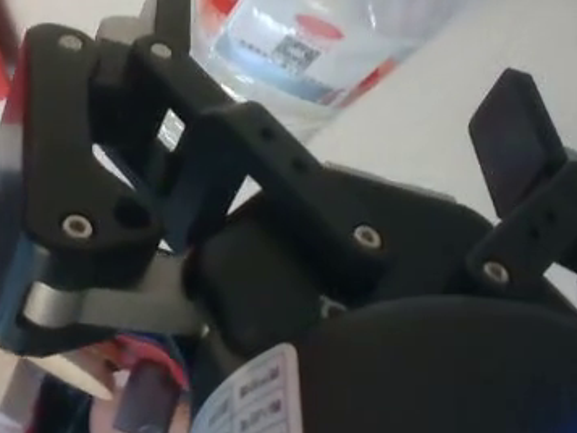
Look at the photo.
(1) Depth-wise, how much farther is the spot at (x=388, y=152) than the spot at (x=522, y=62)?
Solution: 3.9 inches
